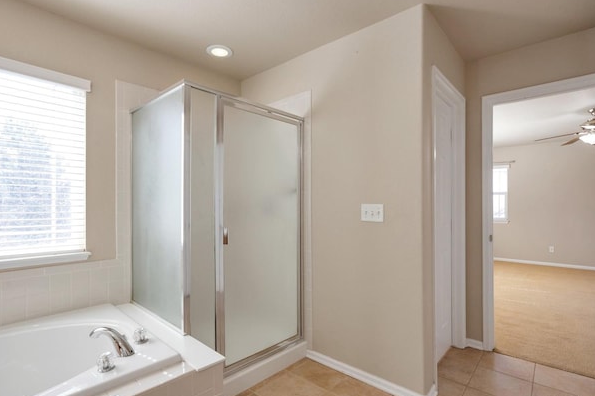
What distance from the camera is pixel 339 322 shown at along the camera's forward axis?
2.28 m

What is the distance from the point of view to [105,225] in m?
2.19

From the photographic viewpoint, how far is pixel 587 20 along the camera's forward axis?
2099mm

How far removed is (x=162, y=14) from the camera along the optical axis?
79.7 inches

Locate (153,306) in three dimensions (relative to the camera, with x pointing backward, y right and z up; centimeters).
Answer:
(-206, -98, -74)

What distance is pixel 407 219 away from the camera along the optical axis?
76.9 inches

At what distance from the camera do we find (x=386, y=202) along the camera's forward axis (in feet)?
6.74

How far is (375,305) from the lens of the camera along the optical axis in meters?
2.09

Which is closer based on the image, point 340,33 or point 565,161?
point 340,33

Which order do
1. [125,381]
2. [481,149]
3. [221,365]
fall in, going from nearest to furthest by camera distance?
[125,381], [221,365], [481,149]

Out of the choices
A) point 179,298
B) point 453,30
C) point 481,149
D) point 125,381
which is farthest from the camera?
point 481,149

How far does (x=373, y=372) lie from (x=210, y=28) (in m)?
2.68

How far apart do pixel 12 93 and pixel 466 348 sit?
151 inches

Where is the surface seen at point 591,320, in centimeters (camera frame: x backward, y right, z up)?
(-325, 312, -130)

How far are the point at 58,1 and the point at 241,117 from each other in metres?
1.28

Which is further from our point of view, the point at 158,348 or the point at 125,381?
the point at 158,348

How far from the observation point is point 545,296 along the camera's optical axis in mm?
4093

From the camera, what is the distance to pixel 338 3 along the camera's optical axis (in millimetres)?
1921

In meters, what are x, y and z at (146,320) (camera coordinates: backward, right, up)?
(-1.96, -0.98, -0.79)

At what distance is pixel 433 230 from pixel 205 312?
159cm

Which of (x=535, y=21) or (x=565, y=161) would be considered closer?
(x=535, y=21)

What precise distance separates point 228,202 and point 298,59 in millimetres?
1443

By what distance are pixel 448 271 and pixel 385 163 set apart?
4.14 feet
